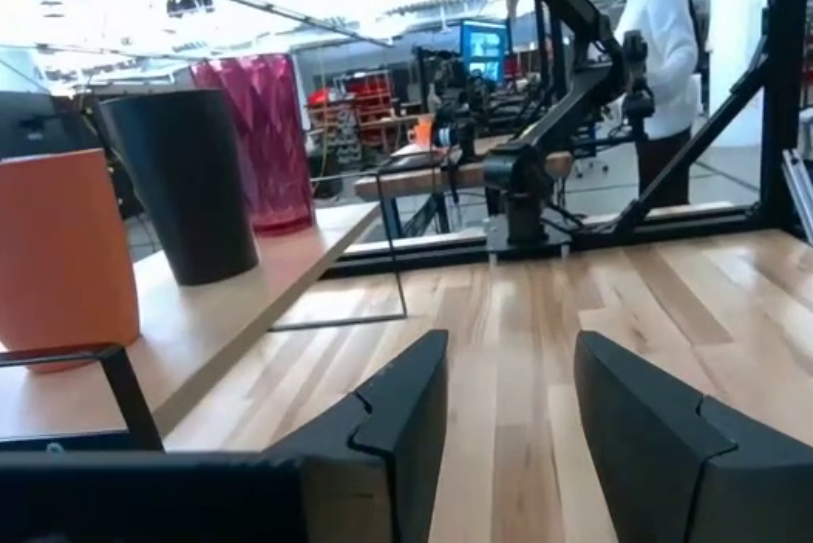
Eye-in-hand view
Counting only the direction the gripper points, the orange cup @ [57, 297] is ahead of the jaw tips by 4.7 inches.
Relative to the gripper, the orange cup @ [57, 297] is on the left.
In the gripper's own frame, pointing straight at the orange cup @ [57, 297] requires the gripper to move down.
